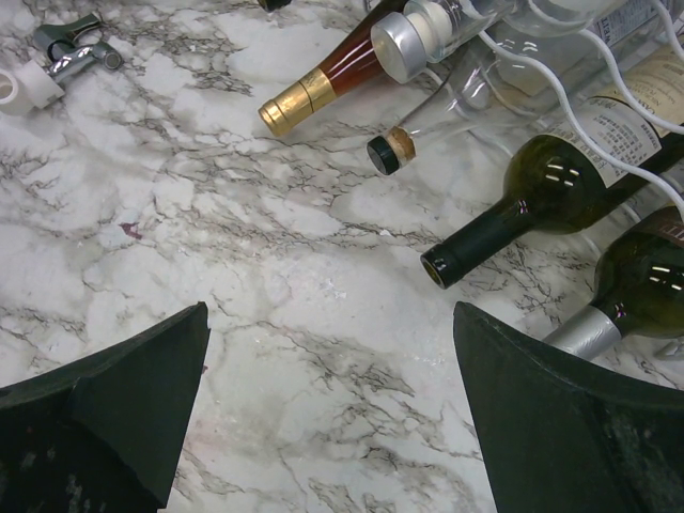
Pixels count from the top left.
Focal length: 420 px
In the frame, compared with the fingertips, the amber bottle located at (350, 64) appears higher.
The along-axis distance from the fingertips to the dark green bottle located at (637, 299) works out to 7 cm.
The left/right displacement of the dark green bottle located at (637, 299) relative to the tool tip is 19 cm right.
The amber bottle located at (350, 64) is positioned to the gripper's right.
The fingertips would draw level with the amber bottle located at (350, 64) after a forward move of 26 cm.
